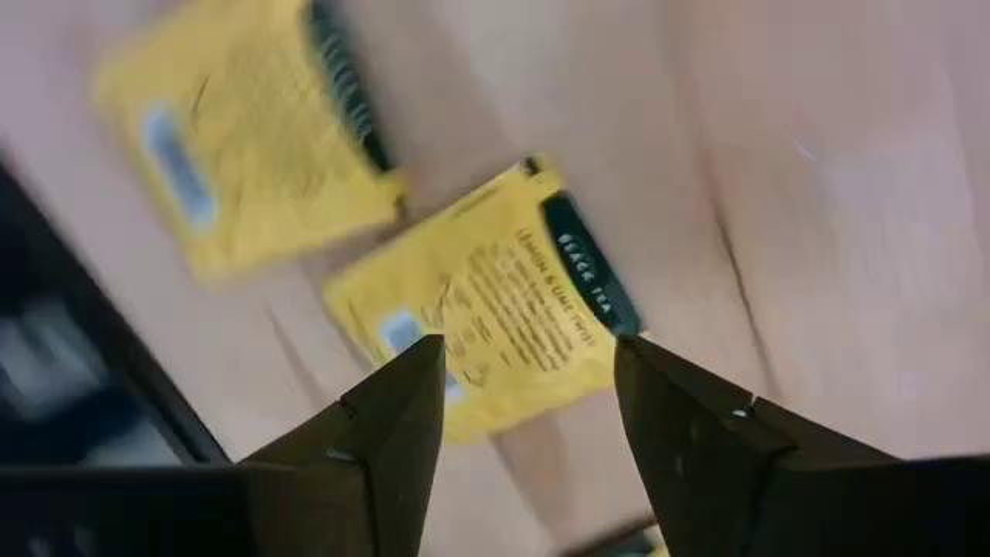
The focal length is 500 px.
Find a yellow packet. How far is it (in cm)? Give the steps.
Location: (492, 277)
Opposite edges: (430, 219), (546, 409)
Apparent span = sqrt((546 - 430)^2 + (409 - 219)^2) = 223 px
Physical span ≈ 6.3 cm
Distance from the camera = focal length * physical span / apparent span = 500 * 6.3 / 223 = 14.1 cm
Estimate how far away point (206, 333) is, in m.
0.161
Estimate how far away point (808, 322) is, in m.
0.125
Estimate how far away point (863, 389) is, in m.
0.129
